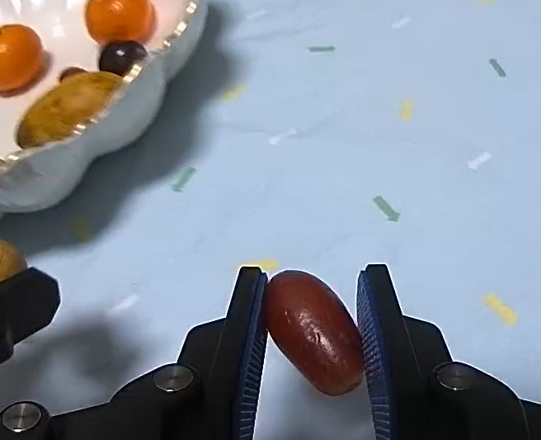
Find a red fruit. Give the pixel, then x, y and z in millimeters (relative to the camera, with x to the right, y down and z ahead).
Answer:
[314, 331], at (10, 26, 114)

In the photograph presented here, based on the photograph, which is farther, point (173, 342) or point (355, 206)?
point (355, 206)

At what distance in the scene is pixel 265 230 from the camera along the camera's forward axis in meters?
0.224

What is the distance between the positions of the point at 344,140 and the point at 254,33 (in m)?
0.112

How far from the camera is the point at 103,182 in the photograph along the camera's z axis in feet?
0.842

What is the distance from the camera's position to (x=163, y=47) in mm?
222

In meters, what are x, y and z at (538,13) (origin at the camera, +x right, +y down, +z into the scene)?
(0.173, -0.129, 0.276)

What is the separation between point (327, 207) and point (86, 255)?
0.116 meters

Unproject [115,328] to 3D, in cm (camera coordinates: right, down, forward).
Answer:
(-6.6, 4.8, 20.8)

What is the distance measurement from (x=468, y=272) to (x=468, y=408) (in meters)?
0.131

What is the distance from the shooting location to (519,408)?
0.232 ft

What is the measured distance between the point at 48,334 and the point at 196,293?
0.236 ft

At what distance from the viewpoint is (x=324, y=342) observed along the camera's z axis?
4.48 inches

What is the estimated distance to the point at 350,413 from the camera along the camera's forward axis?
172 millimetres

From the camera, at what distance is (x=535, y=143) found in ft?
0.728

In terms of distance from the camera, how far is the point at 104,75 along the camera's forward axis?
0.750 feet

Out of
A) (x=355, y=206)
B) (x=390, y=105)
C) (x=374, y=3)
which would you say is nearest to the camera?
(x=355, y=206)

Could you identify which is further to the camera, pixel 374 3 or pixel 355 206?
pixel 374 3

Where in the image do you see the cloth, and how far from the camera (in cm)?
(428, 116), 24.6 cm
